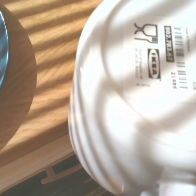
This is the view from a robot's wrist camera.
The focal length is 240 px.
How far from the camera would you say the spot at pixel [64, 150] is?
257 millimeters
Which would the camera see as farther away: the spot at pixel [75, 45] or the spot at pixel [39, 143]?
The spot at pixel [75, 45]
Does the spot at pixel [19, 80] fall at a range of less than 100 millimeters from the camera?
No
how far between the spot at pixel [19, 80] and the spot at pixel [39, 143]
70 millimeters
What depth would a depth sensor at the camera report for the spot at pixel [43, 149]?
253 millimeters
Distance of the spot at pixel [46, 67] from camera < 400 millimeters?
Yes
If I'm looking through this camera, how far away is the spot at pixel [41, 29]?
286 millimeters
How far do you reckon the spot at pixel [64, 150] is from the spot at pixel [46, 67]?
92 millimeters
